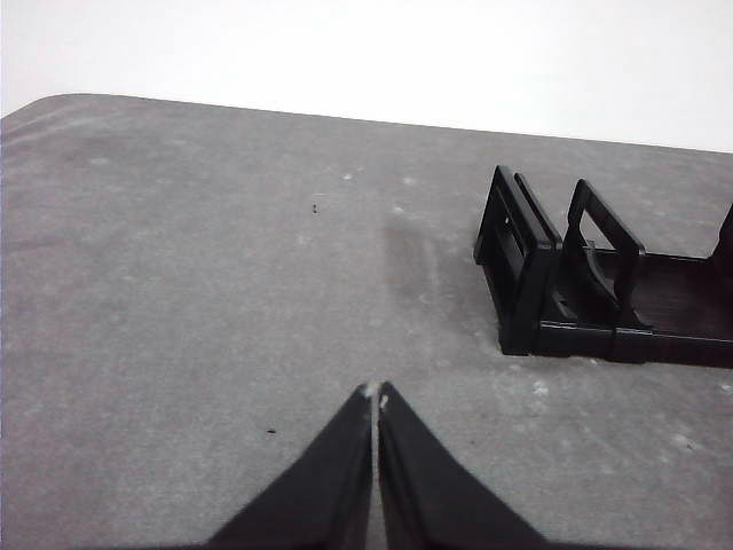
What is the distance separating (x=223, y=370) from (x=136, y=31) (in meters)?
0.551

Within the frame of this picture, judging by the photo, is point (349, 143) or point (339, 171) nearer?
point (339, 171)

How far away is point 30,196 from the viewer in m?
0.434

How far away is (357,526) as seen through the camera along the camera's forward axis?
96 mm

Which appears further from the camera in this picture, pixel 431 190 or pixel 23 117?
pixel 23 117

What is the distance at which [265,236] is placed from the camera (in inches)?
16.37

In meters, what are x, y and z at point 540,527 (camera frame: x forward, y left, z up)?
(0.226, -0.071, -0.109)

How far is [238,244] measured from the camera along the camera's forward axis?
401 mm

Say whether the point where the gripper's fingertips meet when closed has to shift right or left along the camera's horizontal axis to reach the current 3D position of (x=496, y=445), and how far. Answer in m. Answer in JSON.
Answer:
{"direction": "right", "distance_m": 0.060}

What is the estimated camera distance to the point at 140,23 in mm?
644

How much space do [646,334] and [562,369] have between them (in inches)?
2.21

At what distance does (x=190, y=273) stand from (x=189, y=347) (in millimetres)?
79

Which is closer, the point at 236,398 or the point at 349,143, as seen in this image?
the point at 236,398

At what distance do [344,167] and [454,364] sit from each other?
1.007 feet

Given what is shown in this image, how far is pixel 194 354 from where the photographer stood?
0.295 m

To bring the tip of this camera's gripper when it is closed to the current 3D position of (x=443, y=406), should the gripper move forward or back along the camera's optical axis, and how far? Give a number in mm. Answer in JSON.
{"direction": "forward", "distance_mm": 157}

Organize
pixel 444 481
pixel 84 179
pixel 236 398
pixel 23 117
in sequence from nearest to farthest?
pixel 444 481 → pixel 236 398 → pixel 84 179 → pixel 23 117

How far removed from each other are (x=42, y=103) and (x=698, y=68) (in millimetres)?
830

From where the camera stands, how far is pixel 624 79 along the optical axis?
2.262 ft

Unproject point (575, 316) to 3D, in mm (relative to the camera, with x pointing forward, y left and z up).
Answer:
(352, -135, -28)

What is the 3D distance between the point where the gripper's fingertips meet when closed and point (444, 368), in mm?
189

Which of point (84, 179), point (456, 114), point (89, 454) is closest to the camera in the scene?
point (89, 454)

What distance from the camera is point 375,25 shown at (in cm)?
64.8

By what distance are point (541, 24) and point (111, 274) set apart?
22.74 inches

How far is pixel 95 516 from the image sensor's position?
21.1 centimetres

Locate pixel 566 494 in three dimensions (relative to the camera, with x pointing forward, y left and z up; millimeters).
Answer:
(242, -88, -101)

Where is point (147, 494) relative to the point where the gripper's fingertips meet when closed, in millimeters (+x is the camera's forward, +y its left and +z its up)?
(98, 98, -63)
